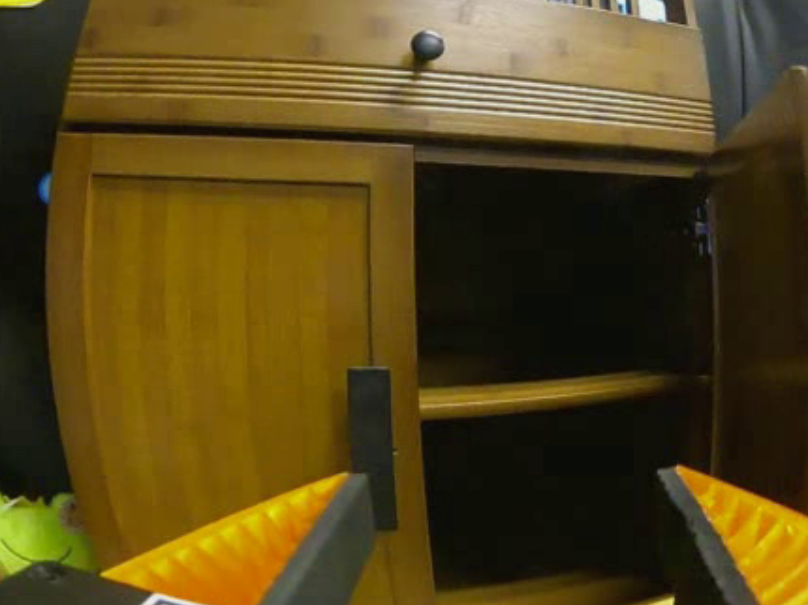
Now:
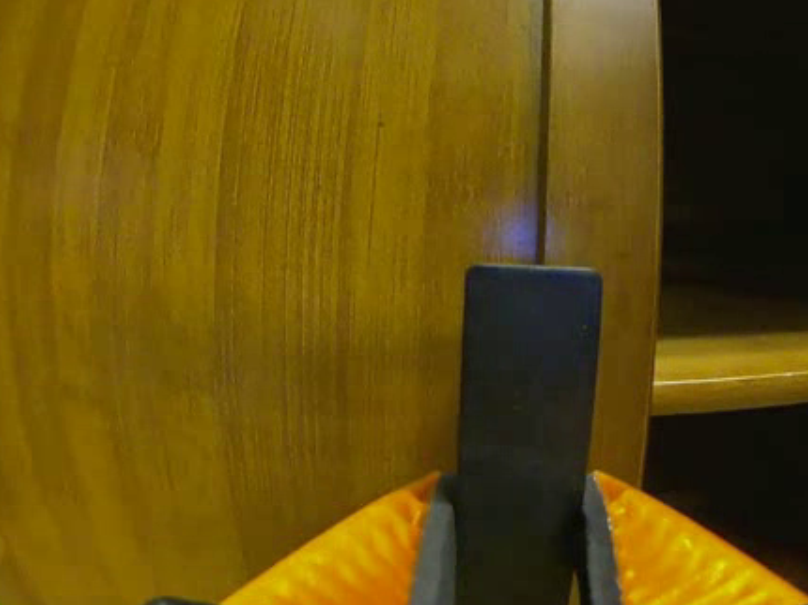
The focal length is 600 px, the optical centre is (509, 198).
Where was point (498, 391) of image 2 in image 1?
[357, 404]
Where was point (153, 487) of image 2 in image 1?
[216, 461]
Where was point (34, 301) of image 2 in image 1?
[157, 385]
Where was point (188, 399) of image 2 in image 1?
[235, 419]
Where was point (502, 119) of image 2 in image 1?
[351, 307]
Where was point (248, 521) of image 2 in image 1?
[260, 470]
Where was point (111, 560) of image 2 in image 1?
[189, 505]
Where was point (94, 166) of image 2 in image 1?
[185, 327]
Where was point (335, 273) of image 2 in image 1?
[293, 366]
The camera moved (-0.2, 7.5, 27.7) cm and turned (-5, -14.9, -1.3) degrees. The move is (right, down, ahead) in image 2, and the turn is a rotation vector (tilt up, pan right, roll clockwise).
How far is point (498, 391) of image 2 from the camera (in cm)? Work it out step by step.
Match in image 1: (357, 404)
Lens distortion: too large to triangulate
Depth ≈ 12.1 cm
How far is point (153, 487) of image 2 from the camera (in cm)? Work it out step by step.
Match in image 1: (216, 461)
Lens distortion: too large to triangulate
Depth ≈ 14.5 cm
